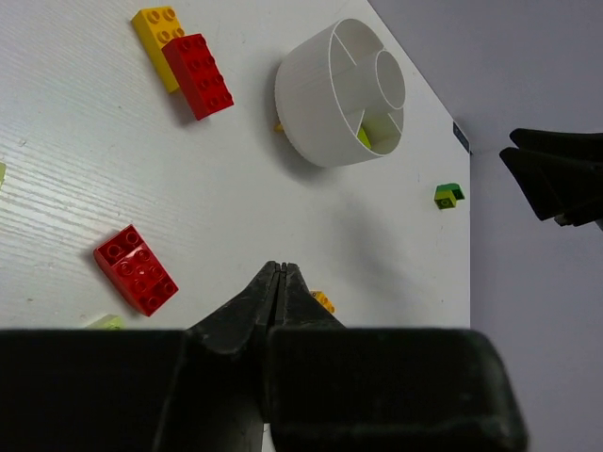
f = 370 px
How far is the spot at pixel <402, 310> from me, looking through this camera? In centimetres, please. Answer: Along the camera's viewing axis, the spot at pixel <402, 310> is 59.0 centimetres out.
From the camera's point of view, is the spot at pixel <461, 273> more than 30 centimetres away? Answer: yes
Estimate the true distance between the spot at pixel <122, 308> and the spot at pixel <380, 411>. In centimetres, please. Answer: The vector from the spot at pixel <122, 308> to the spot at pixel <380, 411> has a length of 28.6 centimetres.
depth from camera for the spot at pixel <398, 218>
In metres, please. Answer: The spot at pixel <398, 218> is at a depth of 0.610 metres.
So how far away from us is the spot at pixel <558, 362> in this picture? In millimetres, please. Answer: From the lens, the spot at pixel <558, 362> is about 728 millimetres away.
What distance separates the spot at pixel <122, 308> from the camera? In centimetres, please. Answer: The distance between the lens and the spot at pixel <122, 308> is 27.7 centimetres.
